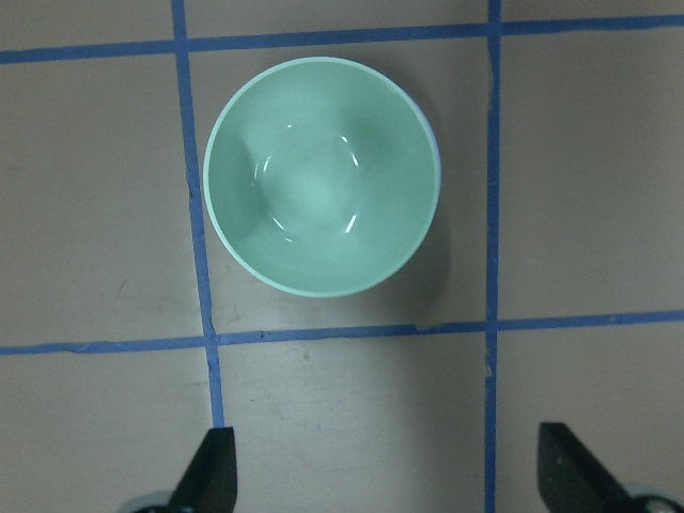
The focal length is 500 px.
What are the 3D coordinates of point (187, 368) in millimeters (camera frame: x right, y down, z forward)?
(-137, 95, 431)

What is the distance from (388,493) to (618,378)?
228 millimetres

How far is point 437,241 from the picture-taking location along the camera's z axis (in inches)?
16.23

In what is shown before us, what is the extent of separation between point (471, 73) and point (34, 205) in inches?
14.53

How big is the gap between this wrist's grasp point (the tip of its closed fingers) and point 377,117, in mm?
254

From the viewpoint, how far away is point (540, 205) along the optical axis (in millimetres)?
407

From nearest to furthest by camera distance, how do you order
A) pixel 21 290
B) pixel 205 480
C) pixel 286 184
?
pixel 205 480
pixel 286 184
pixel 21 290

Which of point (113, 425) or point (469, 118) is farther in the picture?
point (113, 425)

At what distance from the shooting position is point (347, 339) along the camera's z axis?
1.402 ft

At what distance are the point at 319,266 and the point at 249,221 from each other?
60mm

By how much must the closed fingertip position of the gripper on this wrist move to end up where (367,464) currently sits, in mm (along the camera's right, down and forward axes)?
(8, 128, 287)

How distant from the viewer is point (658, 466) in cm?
44.7

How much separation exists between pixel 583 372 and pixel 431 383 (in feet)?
0.43

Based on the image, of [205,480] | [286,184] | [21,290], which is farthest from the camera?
[21,290]

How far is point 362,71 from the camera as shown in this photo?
12.60 inches

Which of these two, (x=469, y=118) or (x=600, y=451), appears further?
(x=600, y=451)

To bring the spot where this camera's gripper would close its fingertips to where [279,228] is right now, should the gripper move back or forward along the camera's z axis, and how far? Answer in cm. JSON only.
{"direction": "forward", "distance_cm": 22.7}

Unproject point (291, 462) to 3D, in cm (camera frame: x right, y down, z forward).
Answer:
(-4.8, 18.4, 44.8)

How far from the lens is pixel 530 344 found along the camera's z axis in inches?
16.83

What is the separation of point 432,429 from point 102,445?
296 mm

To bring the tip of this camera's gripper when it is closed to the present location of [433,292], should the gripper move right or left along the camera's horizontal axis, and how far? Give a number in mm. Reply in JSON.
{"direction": "right", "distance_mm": 63}

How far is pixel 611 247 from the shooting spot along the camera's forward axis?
0.41 meters

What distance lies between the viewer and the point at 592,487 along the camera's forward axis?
0.366 ft

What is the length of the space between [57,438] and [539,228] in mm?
459

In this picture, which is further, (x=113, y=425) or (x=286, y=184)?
(x=113, y=425)

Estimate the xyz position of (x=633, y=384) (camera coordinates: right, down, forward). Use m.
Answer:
(0.253, 0.110, 0.433)

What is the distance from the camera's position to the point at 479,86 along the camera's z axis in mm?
390
